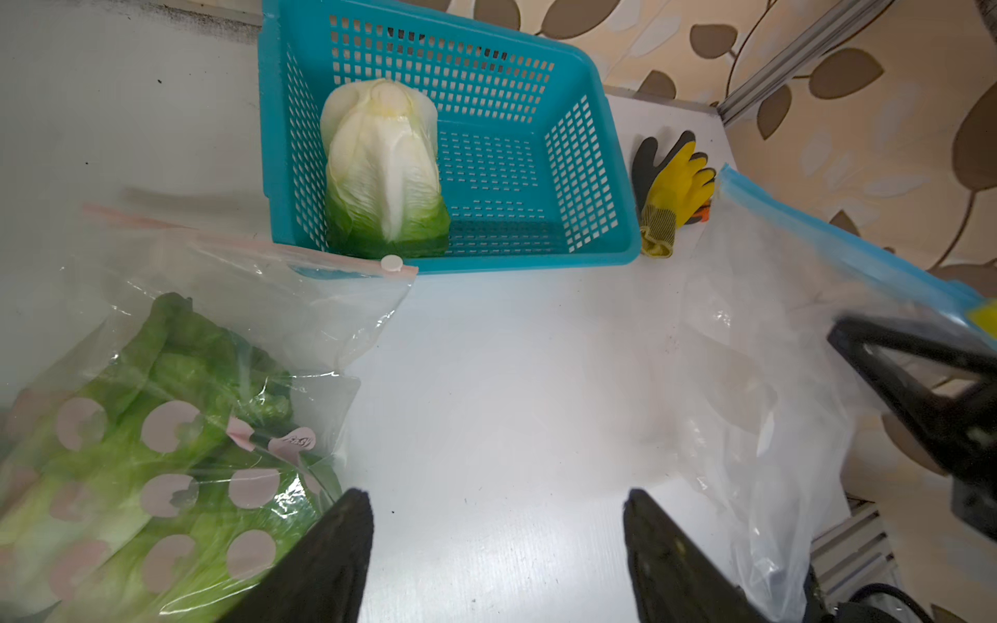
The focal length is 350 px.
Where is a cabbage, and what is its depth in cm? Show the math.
Position in the image: (386, 206)
Edge pixels: (326, 173), (437, 165)
Span in the image = sqrt((437 - 326)^2 + (173 - 165)^2) = 111 px
Physical span ≈ 8.4 cm
Depth = focal length * physical span / span in the image = 350 * 8.4 / 111 = 26.5 cm
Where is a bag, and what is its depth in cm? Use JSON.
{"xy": [167, 450], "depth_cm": 19.5}
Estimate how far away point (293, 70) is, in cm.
31.9
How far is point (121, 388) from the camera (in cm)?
19.5
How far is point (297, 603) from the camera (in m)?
0.063
